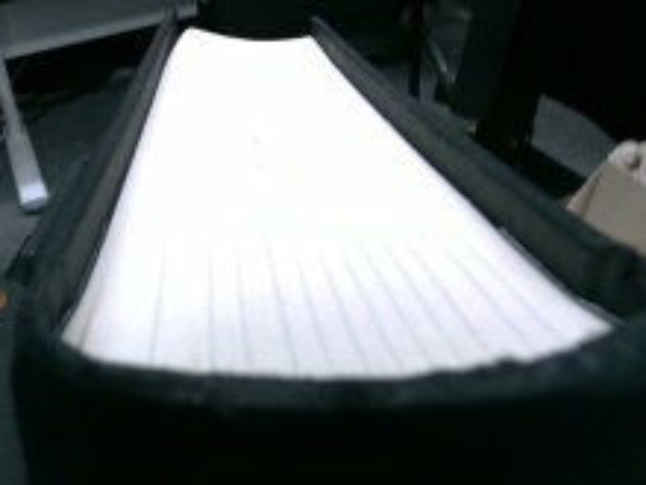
Q: The point at (x=612, y=218) is how far from the camera (m)? Answer in a sentence.
A: It's about 0.24 m away.
Q: Which one is closer to the lens, the point at (x=13, y=171) or the point at (x=92, y=48), in this image? Answer in a sentence.
A: That's the point at (x=13, y=171).
Q: Depth comparison between the point at (x=69, y=104) and the point at (x=488, y=24): which is farther? Answer in a sentence.
A: The point at (x=69, y=104) is the farther one.
Q: Range to the point at (x=480, y=113) (m)? Tell me briefly.
A: Roughly 1.46 m.
Q: Less than 0.7 m from the camera: is that where the point at (x=345, y=13) is?
A: No.
